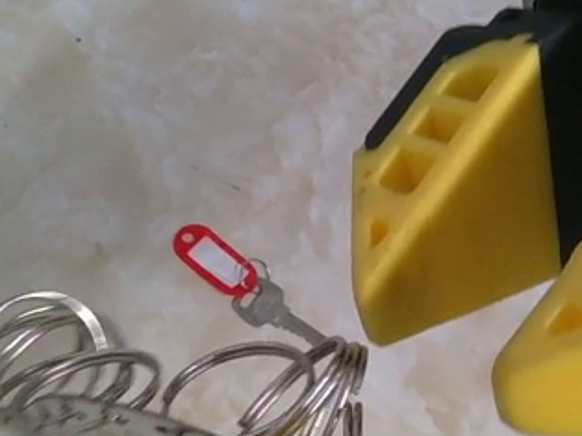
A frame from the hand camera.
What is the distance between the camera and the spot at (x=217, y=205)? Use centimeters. about 39.2 cm
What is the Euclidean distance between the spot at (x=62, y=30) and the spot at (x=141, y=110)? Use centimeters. about 6.9 cm
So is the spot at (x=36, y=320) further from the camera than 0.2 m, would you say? yep
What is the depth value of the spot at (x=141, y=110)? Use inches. about 16.2 in
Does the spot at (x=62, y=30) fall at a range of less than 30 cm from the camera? nope
